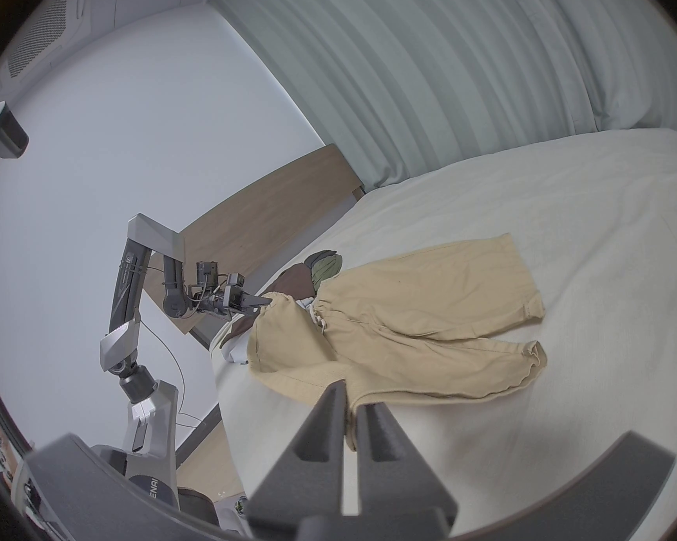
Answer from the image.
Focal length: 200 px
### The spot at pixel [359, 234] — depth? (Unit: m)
~0.824m

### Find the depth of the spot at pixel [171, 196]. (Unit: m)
~0.877m

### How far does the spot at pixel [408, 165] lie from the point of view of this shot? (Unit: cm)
~118.5cm

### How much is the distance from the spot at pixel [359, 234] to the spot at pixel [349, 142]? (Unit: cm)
~86.7cm

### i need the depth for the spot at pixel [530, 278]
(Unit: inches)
~8.6in

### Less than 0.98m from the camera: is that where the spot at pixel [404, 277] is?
yes

